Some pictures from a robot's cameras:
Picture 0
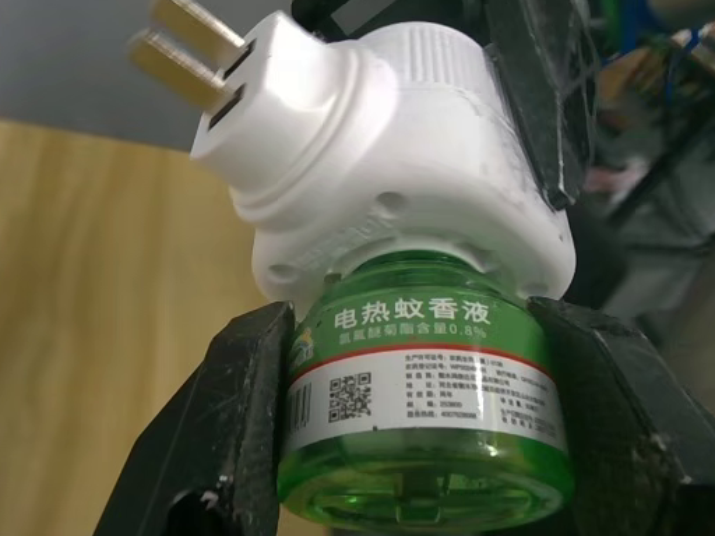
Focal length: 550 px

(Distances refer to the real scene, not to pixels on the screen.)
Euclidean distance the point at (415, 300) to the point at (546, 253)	0.03 metres
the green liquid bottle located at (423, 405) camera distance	0.07 metres
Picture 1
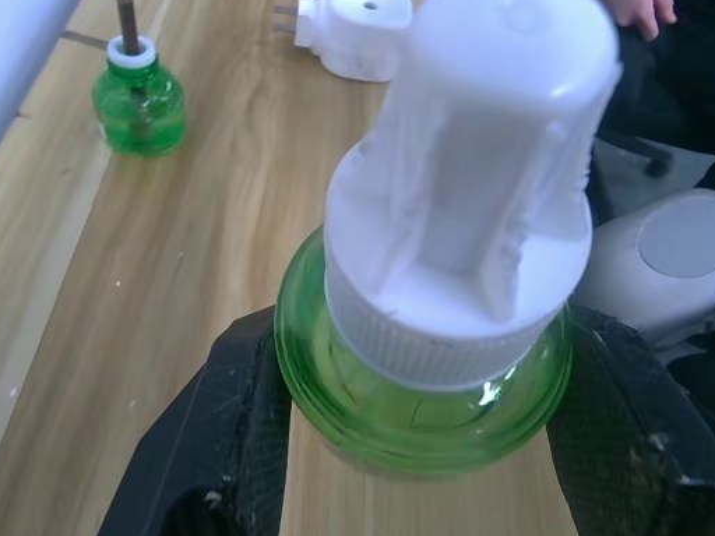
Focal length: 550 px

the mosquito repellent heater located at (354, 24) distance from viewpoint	0.29 metres
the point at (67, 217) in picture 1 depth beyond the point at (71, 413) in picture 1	0.04 metres
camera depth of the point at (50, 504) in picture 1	0.20 metres
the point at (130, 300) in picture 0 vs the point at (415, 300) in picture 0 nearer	The point at (415, 300) in picture 0
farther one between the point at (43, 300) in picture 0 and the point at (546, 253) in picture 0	The point at (43, 300) in picture 0
